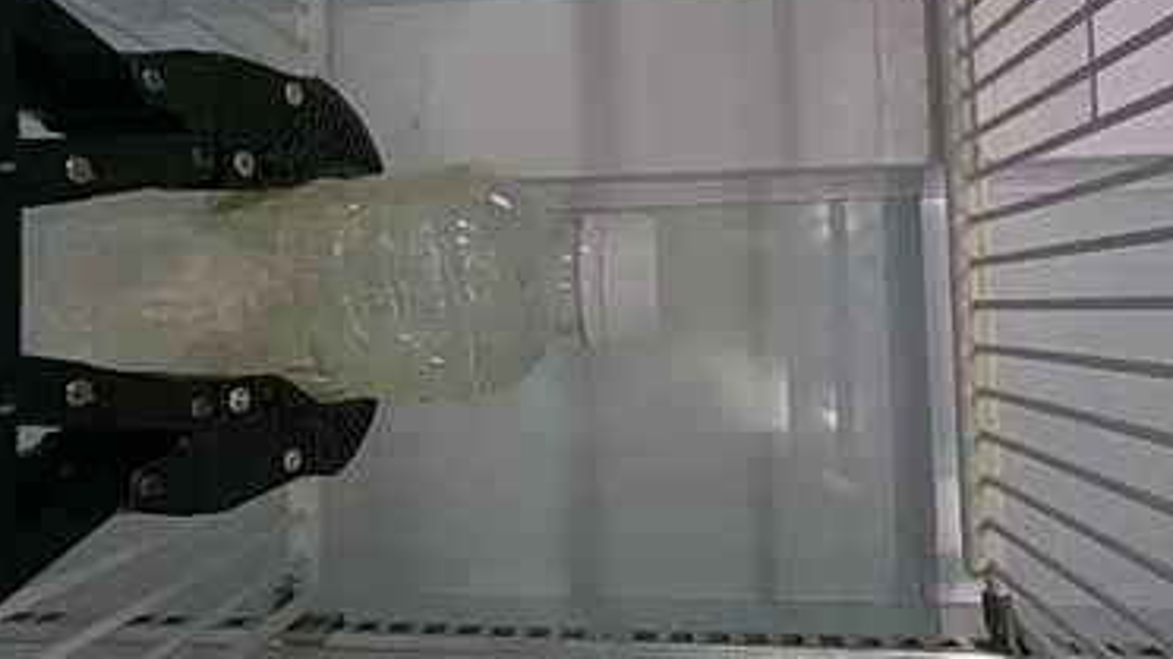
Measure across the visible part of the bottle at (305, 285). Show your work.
Physical size ~ 4.5 cm
Edge pixels: (305, 187), (305, 389)
Size in pixels = 389 - 187 = 202 px
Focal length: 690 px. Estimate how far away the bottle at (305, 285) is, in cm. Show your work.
Depth = focal length * physical size / size in pixels = 690 * 4.5 / 202 = 15.4 cm
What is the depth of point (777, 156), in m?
0.291
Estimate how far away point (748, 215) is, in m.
0.308
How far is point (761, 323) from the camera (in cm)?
30.9
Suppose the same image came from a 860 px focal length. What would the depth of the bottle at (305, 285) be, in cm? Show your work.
Depth = focal length * physical size / size in pixels = 860 * 4.5 / 202 = 19.2 cm
